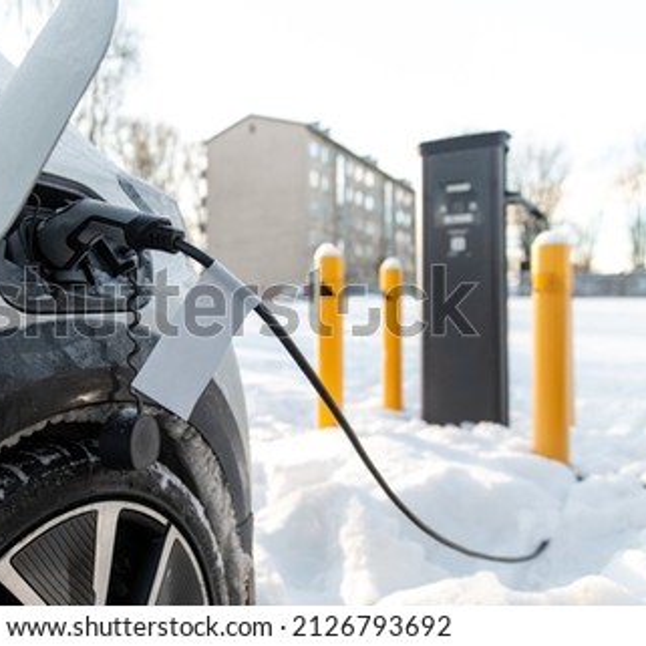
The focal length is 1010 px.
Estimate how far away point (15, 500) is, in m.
1.846
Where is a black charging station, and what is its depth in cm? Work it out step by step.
Pixel: (463, 280)
Edge pixels: (465, 135), (465, 421)
Span in the image = 421 - 135 = 286 px
Actual span ≈ 139.9 cm
Depth = focal length × actual span / span in the image = 1010 × 139.9 / 286 = 494.1 cm
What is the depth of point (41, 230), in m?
1.968
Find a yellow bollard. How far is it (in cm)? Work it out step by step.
Pixel: (552, 347)
Edge pixels: (550, 232), (552, 457)
Span in the image = √((552 - 550)² + (457 - 232)²) = 225 px
Actual span ≈ 95.6 cm
Depth = focal length × actual span / span in the image = 1010 × 95.6 / 225 = 429.1 cm
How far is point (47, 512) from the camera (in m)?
1.885
